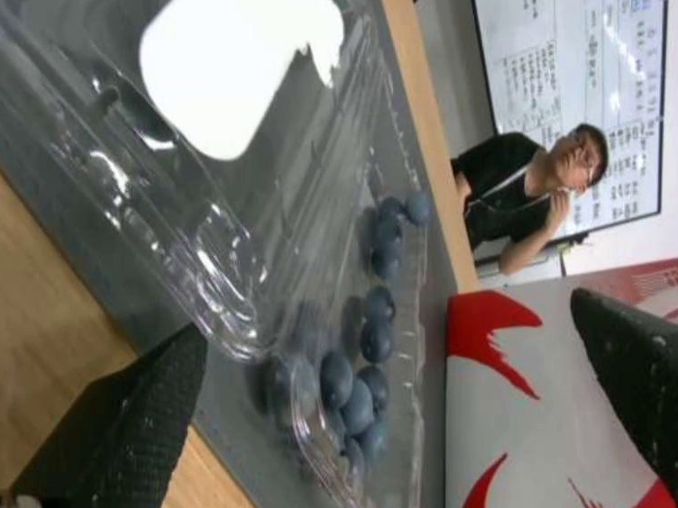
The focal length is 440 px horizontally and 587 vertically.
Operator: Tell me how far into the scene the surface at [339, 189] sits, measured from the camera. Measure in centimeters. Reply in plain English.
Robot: The surface at [339, 189] appears at a camera distance of 25.0cm.
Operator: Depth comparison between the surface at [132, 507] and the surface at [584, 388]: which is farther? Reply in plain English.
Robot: Of the surface at [132, 507] and the surface at [584, 388], the one sitting further away is the surface at [584, 388].
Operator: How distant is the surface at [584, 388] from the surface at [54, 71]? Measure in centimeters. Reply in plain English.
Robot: The actual distance between the surface at [54, 71] and the surface at [584, 388] is close to 37.8cm.
